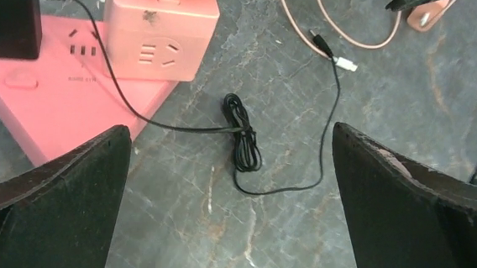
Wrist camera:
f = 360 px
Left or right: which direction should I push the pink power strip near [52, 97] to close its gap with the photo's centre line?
Right

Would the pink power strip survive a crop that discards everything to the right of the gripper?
Yes

